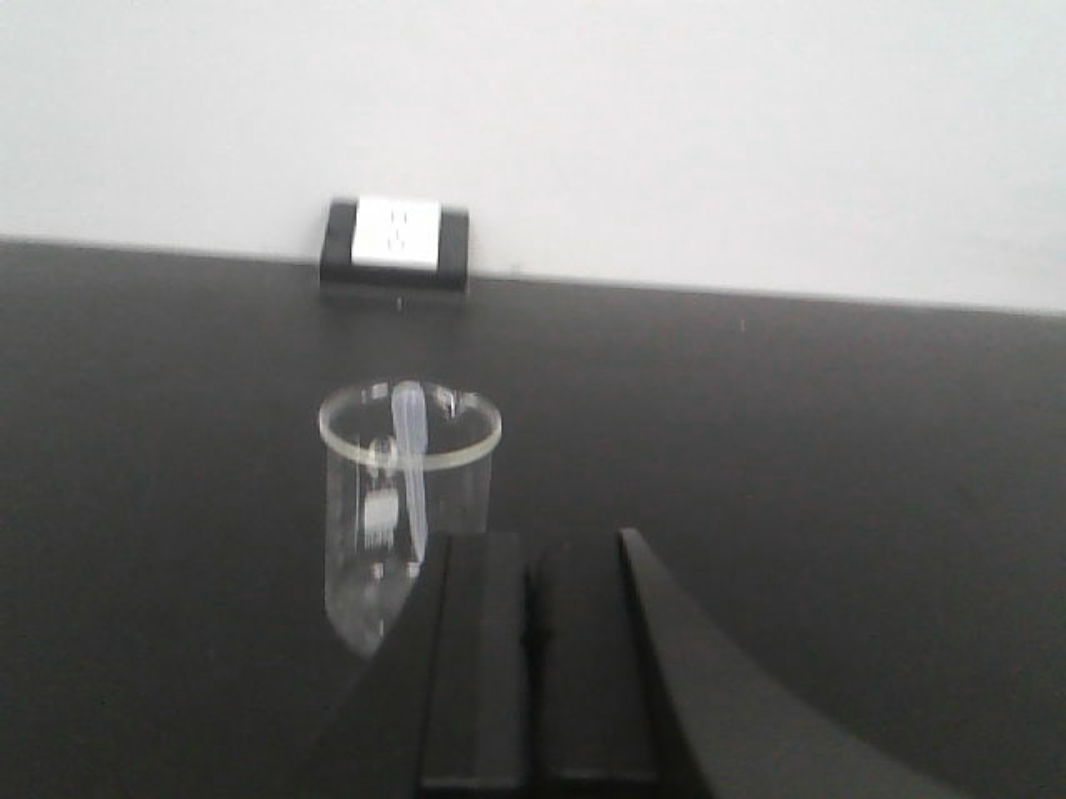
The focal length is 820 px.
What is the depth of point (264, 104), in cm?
83.2
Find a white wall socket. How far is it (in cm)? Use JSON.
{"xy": [397, 232], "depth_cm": 84.9}
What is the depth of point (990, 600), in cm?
42.9
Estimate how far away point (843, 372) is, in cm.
73.1
